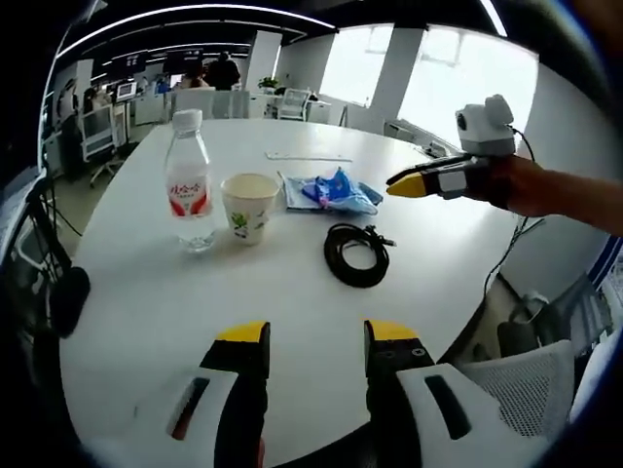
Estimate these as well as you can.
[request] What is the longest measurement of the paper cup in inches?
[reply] roughly 3.4 inches
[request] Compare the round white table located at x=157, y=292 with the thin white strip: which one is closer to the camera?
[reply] the round white table
